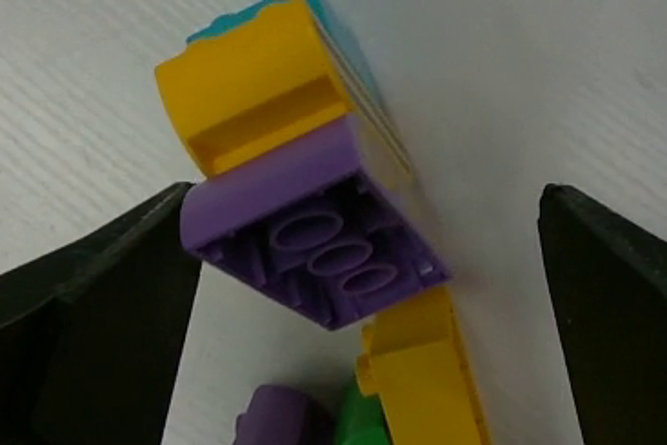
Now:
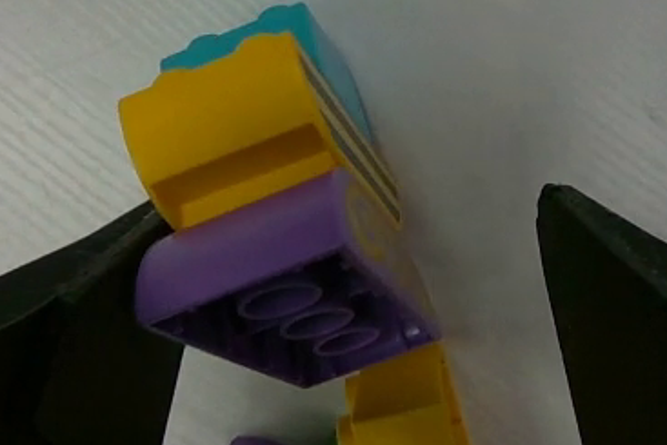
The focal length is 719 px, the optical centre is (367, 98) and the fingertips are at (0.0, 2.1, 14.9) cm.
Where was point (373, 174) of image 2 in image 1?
[384, 129]
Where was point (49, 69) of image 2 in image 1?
[89, 43]
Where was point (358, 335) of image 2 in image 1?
[377, 273]
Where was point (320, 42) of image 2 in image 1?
[330, 16]
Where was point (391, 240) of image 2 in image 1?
[404, 182]
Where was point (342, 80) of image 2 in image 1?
[353, 53]
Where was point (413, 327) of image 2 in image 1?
[426, 264]
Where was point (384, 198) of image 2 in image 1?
[395, 151]
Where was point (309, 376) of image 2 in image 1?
[335, 314]
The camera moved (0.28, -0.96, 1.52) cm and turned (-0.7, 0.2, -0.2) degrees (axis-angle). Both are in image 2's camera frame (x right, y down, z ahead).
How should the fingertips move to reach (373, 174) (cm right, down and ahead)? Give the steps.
Match in image 1: (384, 129)
Lens distortion: small
Without the rotation = (384, 129) rotated by (0.7, -0.2, 0.2) degrees = (381, 120)
Disparity in y = 120 − 174 = -54 px
Pixels from centre = 120 − 98 = 22 px
Depth = (focal length × move down − pixels from centre × move ahead) ÷ disparity = (719 × (-0.96) − 22 × 1.52) ÷ (-54) = (-690.24 − 33.44) ÷ (-54) = -723.68 ÷ (-54) = 13.4 cm
Right of the camera = (x − centre x) × depth ÷ focal length = (373 − 367) × 13.4 ÷ 719 = 0.1 cm
Down from the camera = (y − centre y) × depth ÷ focal length = (174 − 98) × 13.4 ÷ 719 = 1.4 cm
Offset = (right, down, depth) − fingertips = (0.1, 1.4, 13.4) − (0.0, 2.1, 14.9) = (0.1, -0.7, -1.5) cm
Would closing now pinch that exact spot? maybe
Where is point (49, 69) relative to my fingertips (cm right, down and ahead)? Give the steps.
Match in image 1: (89, 43)
Lens distortion: small
Without the rotation = (89, 43) rotated by (0.7, -0.2, 0.2) degrees = (86, 33)
Disparity in x = 86 − 49 = 37 px
Pixels from centre = 86 − 367 = -281 px
Depth = (focal length × move right − pixels from centre × move ahead) ÷ disparity = (719 × 0.28 − (-281) × 1.52) ÷ 37 = (201.32 − (-427.12)) ÷ 37 = 628.44 ÷ 37 = 17.0 cm
Right of the camera = (x − centre x) × depth ÷ focal length = (49 − 367) × 17.0 ÷ 719 = -7.5 cm
Down from the camera = (y − centre y) × depth ÷ focal length = (69 − 98) × 17.0 ÷ 719 = -0.7 cm
Offset = (right, down, depth) − fingertips = (-7.5, -0.7, 17.0) − (0.0, 2.1, 14.9) = (-7.5, -2.8, 2.1) cm
Would closing now pinch that exact spot? no
